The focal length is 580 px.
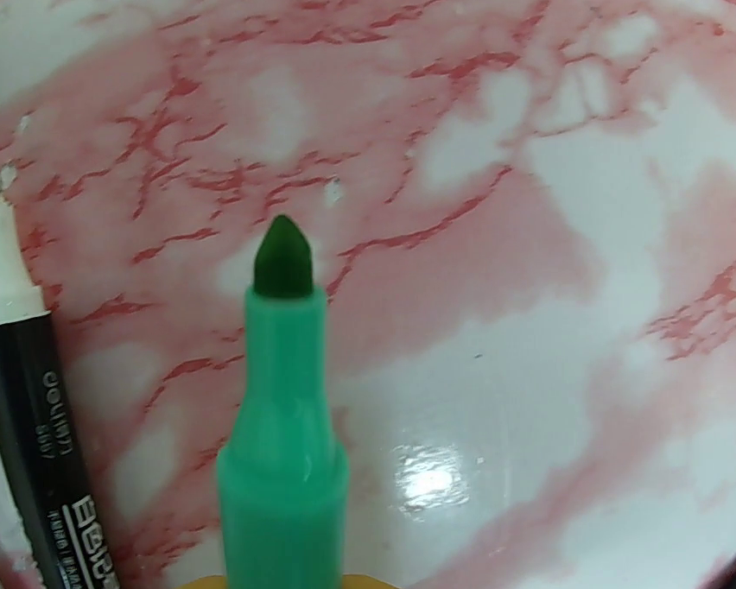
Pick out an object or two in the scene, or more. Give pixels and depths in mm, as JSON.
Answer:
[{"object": "uncapped black pen", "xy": [40, 453], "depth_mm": 80}, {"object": "pink marbled counter", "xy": [523, 125], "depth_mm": 103}]

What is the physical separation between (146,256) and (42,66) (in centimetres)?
4.1

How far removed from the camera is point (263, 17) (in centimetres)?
9.3

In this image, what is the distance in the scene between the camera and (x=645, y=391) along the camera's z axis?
0.370ft

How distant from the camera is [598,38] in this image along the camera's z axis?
0.342 ft

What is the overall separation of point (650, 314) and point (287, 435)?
8.9 cm

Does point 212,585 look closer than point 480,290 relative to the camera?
Yes

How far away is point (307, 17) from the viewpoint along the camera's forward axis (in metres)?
0.094

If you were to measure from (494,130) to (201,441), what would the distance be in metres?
0.076

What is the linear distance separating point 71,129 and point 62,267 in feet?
0.080

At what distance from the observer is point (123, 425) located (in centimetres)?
9.5

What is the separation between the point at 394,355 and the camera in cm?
10.2

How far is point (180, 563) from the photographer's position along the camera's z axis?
3.89 inches

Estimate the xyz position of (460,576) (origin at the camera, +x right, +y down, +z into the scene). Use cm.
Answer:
(2.1, 5.8, 10.9)

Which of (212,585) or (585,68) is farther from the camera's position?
(585,68)

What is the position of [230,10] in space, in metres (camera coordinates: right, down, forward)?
(-0.023, -0.050, 0.092)

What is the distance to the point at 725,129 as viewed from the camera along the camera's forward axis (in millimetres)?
112
